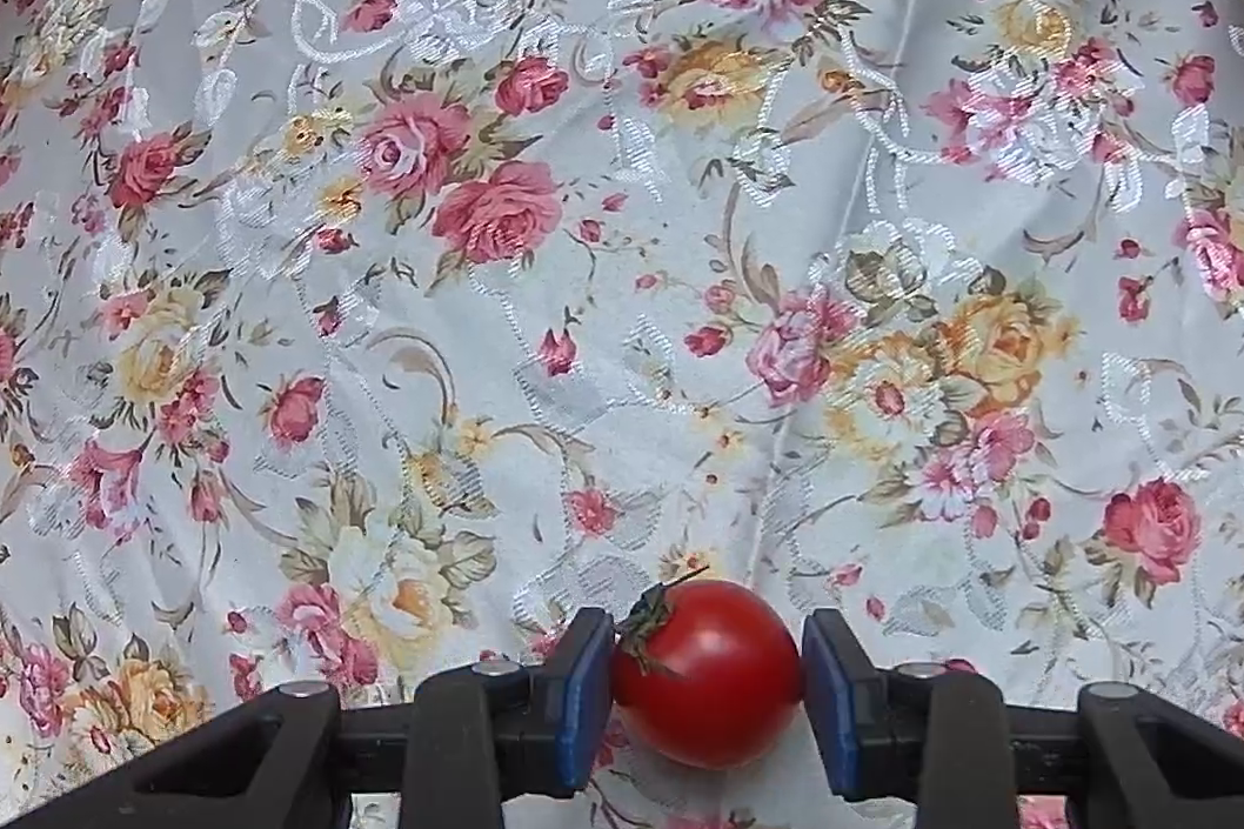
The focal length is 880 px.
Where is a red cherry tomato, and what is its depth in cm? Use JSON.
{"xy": [713, 677], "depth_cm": 13.9}
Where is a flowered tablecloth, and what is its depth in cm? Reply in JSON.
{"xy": [589, 189], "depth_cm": 18.6}
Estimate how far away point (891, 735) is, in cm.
10.3
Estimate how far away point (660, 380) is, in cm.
18.1
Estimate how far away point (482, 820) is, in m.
0.07
